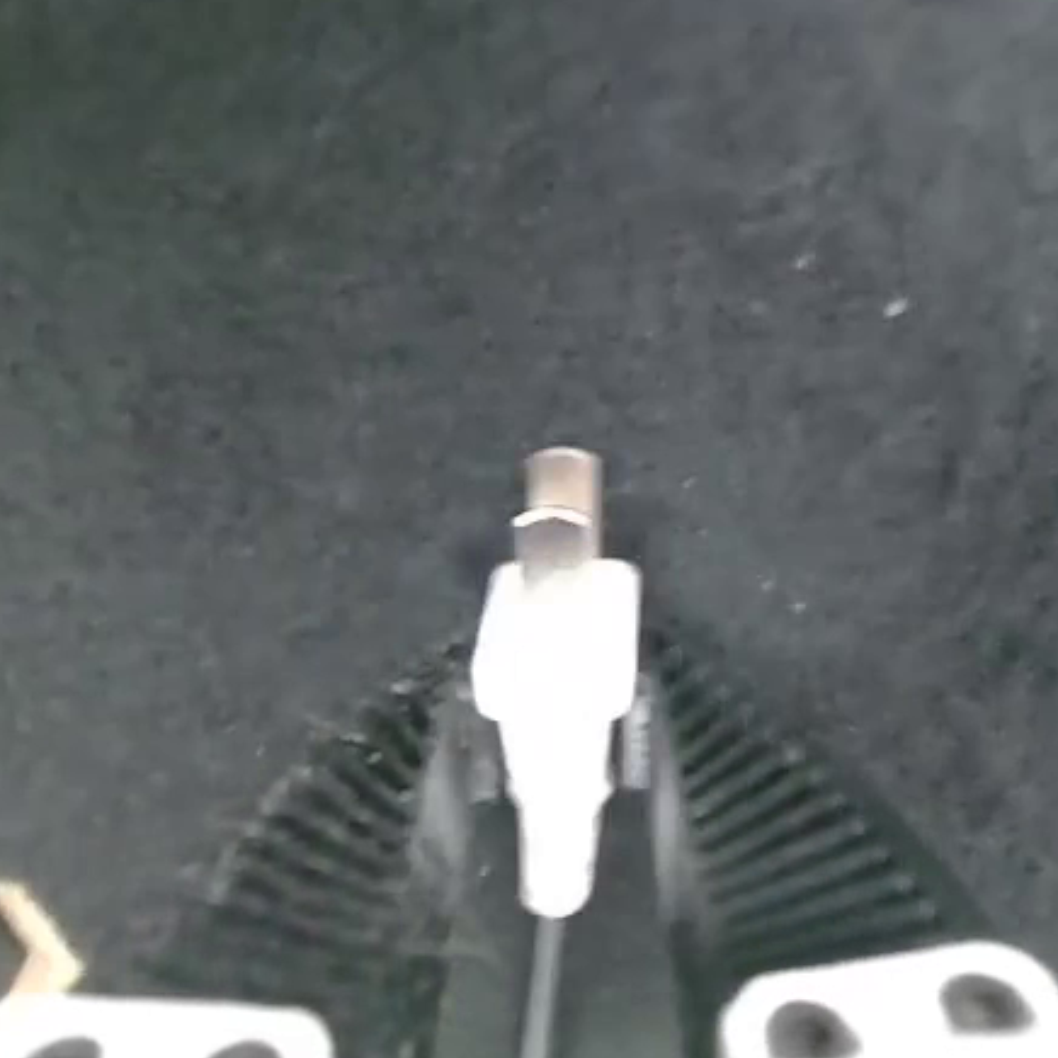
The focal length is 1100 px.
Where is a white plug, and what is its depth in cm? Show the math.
Position in the image: (554, 734)
Edges: (472, 668), (631, 702)
Size in pixels = sqrt((631 - 472)^2 + (702 - 668)^2) = 163 px
Real size ≈ 1.7 cm
Depth = focal length * real size / size in pixels = 1100 * 1.7 / 163 = 11.5 cm
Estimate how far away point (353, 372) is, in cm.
11.0
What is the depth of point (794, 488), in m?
0.12
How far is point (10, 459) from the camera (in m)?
0.11
